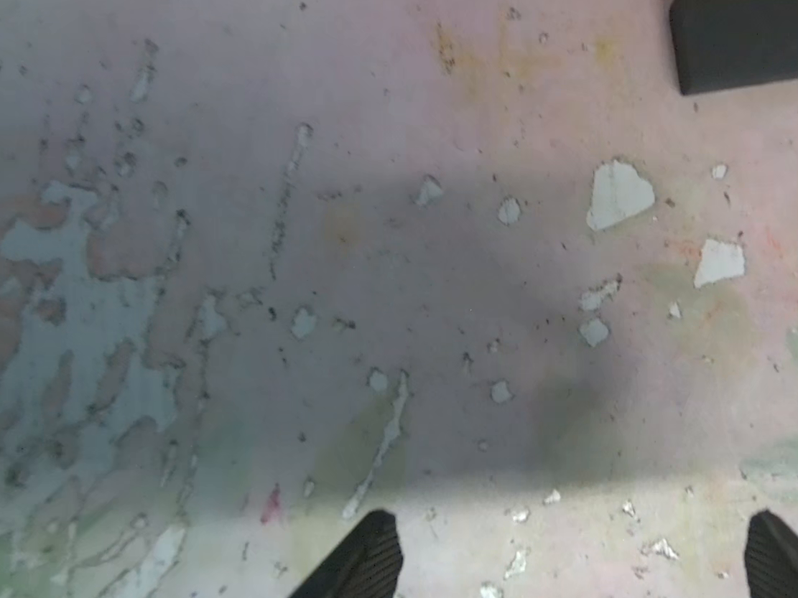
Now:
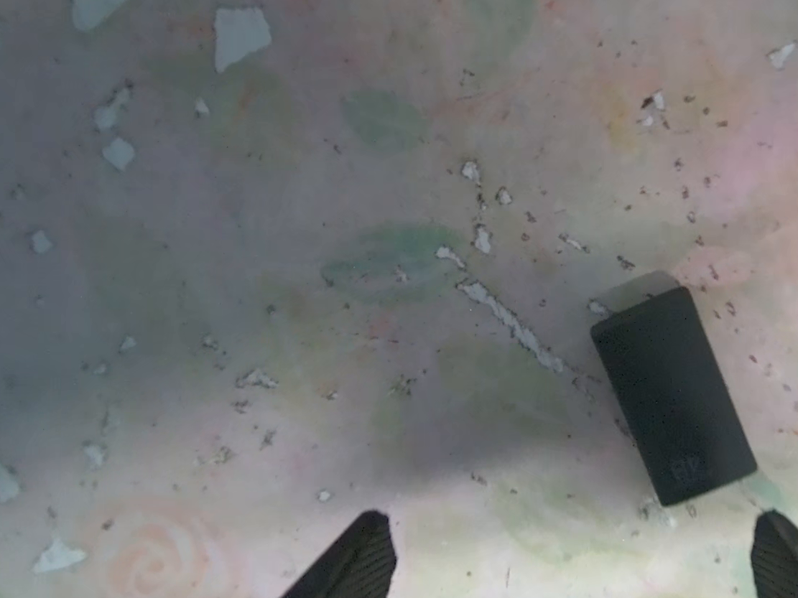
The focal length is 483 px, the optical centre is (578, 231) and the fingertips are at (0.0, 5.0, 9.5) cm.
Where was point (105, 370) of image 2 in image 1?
[525, 518]
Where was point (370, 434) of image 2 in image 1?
out of view
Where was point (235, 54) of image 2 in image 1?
[713, 276]
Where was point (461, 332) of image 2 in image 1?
out of view
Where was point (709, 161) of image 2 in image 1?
out of view
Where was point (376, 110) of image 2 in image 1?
out of view
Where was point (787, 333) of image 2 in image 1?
out of view
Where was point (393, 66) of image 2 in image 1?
out of view
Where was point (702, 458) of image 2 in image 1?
out of view
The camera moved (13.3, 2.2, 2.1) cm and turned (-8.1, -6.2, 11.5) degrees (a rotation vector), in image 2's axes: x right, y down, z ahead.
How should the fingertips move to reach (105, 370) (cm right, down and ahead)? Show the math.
In image 1: (525, 518)
Lens distortion: small
Without the rotation = (525, 518) rotated by (8.1, 6.2, -11.5) degrees = (627, 432)
Disparity in x = 627 - 105 = 522 px
Pixels from centre = 627 - 578 = 49 px
Depth = (focal length × move right - pixels from centre × move ahead) / disparity = (483 × 13.3 - 49 × 2.1) / 522 = (6423.9 - 102.9) / 522 = 6321 / 522 = 12.1 cm
Right of the camera ≈ -11.9 cm
Down from the camera ≈ 3.2 cm
From the fingertips = (right, down, depth) - fingertips = (-11.9, 3.2, 12.1) - (0.0, 5.0, 9.5) = (-11.9, -1.8, 2.6) cm
Between the fingers? no
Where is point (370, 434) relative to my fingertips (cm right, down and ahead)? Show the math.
In image 1: out of view, so can't triangulate
Estimated depth ≈ 12.1 cm
Right of the camera ≈ -5.2 cm
Down from the camera ≈ 4.8 cm
From the fingertips = (right, down, depth) - fingertips = (-5.2, 4.8, 12.1) - (0.0, 5.0, 9.5) = (-5.2, -0.2, 2.6) cm
Between the fingers? no
